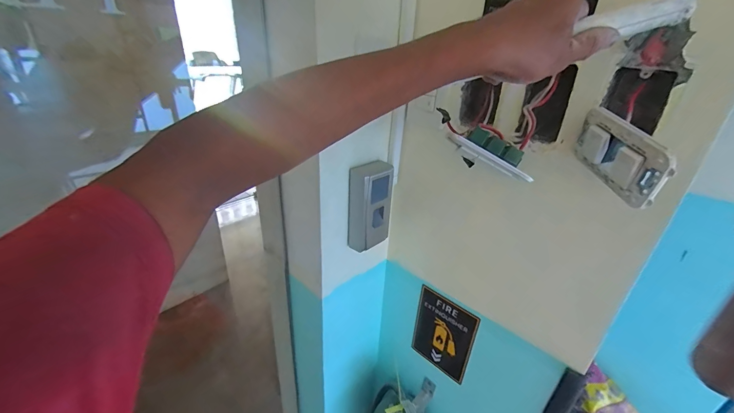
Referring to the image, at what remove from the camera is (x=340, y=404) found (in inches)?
30.95

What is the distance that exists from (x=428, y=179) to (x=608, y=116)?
10.79 inches

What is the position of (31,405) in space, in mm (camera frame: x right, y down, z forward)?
(-150, 89, 138)

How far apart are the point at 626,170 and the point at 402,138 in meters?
0.321

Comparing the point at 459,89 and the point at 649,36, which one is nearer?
the point at 649,36

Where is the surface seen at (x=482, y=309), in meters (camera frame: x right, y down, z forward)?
(0.205, 0.182, 0.548)

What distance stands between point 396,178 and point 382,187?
74mm

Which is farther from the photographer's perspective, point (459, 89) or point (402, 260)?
point (402, 260)

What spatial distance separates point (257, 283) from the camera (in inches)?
80.13

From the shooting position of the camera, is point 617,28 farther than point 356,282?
No

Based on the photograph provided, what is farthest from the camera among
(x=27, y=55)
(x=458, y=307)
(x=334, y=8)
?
(x=27, y=55)

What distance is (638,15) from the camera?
0.266 m

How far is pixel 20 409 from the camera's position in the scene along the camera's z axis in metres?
0.136

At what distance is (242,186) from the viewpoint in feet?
0.754

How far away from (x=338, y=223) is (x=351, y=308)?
0.226 meters

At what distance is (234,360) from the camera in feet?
5.066

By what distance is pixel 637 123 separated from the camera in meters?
0.354

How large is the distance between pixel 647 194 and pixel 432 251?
1.133 ft

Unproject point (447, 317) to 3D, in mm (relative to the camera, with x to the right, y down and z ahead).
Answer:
(157, 217, 605)

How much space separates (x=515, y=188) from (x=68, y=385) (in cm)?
49.2

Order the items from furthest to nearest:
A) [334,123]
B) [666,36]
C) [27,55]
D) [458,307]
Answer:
1. [27,55]
2. [458,307]
3. [666,36]
4. [334,123]

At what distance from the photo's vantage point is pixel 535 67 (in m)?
0.241

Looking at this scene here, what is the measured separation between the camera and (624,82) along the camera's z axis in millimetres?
364
